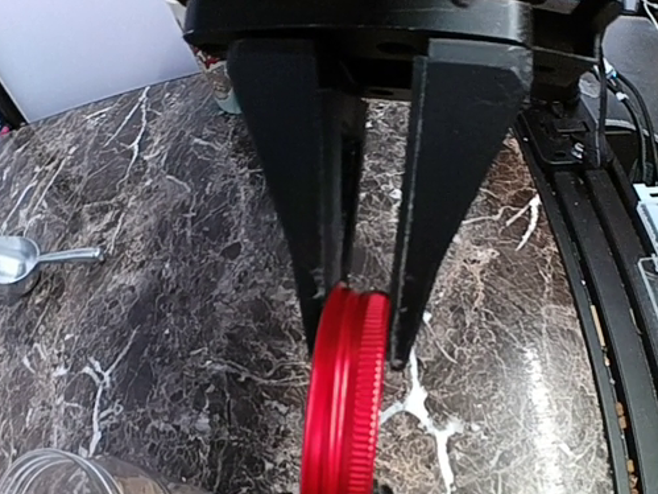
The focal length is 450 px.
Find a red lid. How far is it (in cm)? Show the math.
Location: (350, 355)
Opposite edges: (308, 408), (379, 415)
Size in the image = √((379 − 308)² + (415 − 408)²) = 71 px
Physical size ≈ 1.4 cm
Distance from the camera = focal length × physical size / size in the image = 450 × 1.4 / 71 = 8.9 cm
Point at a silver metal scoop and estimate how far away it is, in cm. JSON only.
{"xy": [0, 264], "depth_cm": 33.1}
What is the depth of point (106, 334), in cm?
32.0
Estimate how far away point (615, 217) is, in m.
0.296
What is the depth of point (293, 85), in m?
0.085
